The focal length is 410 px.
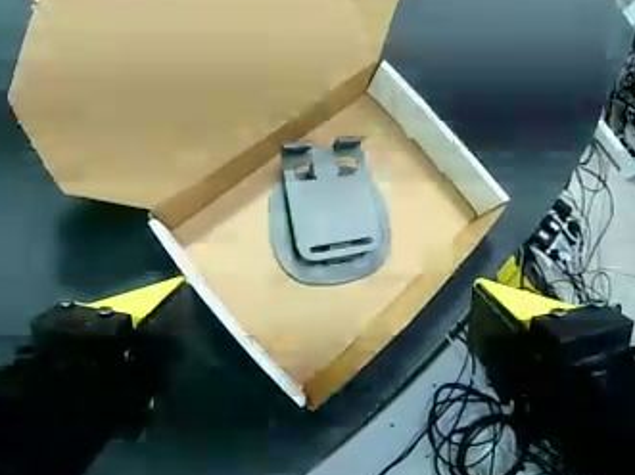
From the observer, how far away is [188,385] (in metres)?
0.248

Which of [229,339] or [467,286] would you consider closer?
[229,339]

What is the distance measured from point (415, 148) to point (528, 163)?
0.116 m

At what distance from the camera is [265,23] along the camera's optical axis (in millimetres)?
216

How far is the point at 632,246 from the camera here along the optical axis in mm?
1264

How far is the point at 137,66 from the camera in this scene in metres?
0.187

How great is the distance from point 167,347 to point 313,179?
0.188m

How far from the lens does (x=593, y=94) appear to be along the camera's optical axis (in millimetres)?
361

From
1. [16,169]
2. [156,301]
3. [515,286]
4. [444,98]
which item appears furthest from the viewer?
[515,286]

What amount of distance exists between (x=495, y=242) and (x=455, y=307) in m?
0.064

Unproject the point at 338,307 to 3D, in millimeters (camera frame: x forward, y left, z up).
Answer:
(271, -14, -48)

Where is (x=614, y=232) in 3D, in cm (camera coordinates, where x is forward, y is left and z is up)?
(125.8, -112.7, -5.1)

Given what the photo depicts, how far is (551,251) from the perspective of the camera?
1139 millimetres

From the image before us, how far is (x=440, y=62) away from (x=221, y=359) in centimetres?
30.1

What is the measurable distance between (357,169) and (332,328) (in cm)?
10.9

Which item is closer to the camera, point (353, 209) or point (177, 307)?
point (177, 307)

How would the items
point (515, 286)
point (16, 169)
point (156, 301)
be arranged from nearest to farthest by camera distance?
1. point (156, 301)
2. point (16, 169)
3. point (515, 286)

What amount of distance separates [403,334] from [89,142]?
23.4cm

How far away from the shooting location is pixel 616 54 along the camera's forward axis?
39.0cm

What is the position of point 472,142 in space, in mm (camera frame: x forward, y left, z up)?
(316, -131, 76)

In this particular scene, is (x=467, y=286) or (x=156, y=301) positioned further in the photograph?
(x=467, y=286)

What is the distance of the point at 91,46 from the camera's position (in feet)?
0.557

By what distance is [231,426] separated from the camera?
0.815 ft
